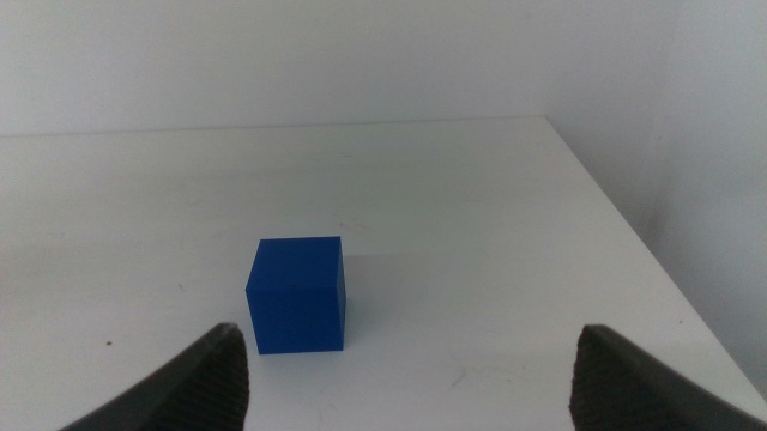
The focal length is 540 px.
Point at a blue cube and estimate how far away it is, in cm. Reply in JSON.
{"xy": [297, 295], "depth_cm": 29.8}
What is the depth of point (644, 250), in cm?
39.8
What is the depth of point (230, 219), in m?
0.456
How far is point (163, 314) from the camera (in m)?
0.357
